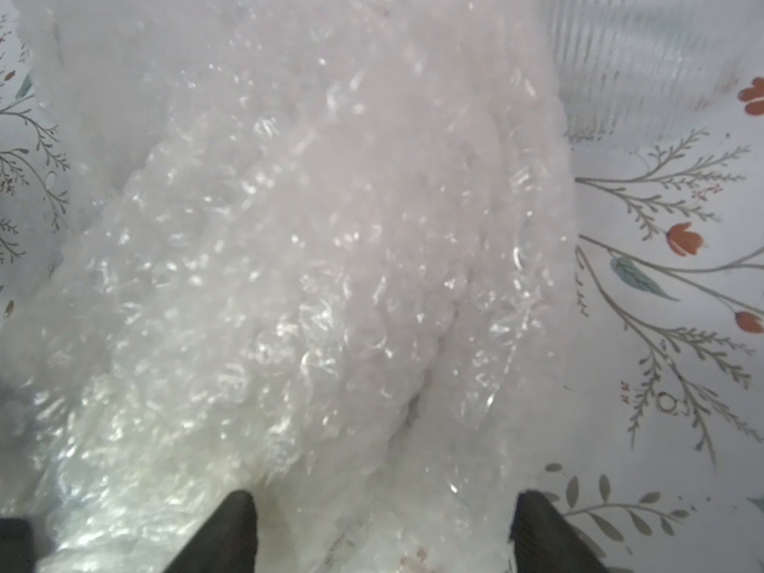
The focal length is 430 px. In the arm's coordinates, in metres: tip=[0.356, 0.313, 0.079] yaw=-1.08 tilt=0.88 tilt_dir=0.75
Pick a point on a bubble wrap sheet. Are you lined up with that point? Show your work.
Bubble wrap sheet: pixel (290, 328)
Where the gripper would land, going straight down: (441, 496)
Offset right in the picture: about -0.019 m
Offset up in the picture: about 0.037 m
Picture right, in the arm's axes = (cos(yaw), sin(yaw)) = (cos(-1.08), sin(-1.08)) = (0.471, -0.882)
Picture up, in the arm's axes = (-sin(yaw), cos(yaw)) = (0.882, 0.471)
Move = offset right * picture right + offset up * picture up = -0.019 * (0.471, -0.882) + 0.037 * (0.882, 0.471) = (0.024, 0.034) m
Target = tip + move = (0.356, 0.313) + (0.024, 0.034) = (0.380, 0.347) m
Distance to move = sqrt(0.024^2 + 0.034^2) = 0.042 m
Lined up (within 0.02 m)? 0.042 >= 0.02, so no
